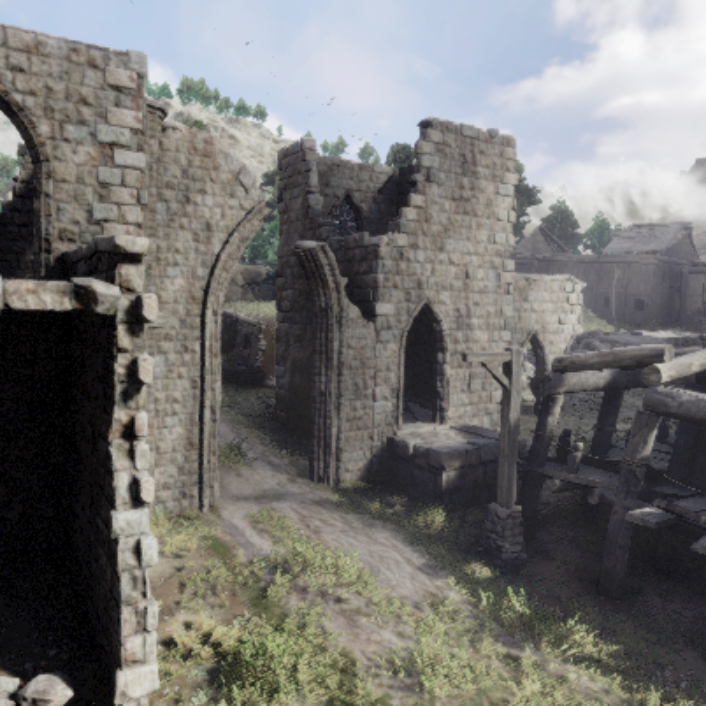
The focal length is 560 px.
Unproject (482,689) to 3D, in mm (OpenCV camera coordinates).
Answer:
(1883, 5083, 9118)

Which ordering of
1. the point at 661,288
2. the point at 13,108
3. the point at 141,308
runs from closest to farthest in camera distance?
the point at 141,308 → the point at 13,108 → the point at 661,288

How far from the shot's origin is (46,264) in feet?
35.5

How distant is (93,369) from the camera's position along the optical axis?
8.58 m

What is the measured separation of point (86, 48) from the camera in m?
11.0

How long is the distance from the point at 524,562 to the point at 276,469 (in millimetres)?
7043

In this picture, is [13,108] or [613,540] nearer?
[13,108]

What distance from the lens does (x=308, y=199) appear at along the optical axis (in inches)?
764

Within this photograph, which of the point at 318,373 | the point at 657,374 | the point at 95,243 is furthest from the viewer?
the point at 318,373

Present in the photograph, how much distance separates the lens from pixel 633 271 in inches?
2007

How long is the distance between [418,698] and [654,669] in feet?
14.5

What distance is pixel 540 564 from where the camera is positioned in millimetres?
13572

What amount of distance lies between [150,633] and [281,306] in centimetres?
1468

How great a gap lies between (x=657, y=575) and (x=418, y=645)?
6566 mm

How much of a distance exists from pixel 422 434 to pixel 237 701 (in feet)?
34.9

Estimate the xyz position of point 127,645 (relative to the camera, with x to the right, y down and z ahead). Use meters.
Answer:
(-3.04, 3.89, 7.34)

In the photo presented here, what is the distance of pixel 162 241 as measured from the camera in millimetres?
12693

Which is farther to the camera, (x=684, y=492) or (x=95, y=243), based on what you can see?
(x=684, y=492)

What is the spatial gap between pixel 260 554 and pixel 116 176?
873 cm

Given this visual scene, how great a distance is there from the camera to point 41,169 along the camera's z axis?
10646 millimetres

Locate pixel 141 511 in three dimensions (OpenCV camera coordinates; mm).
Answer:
(-2957, 2191, 7572)

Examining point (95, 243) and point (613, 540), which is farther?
point (613, 540)

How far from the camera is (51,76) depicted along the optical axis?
10616 millimetres
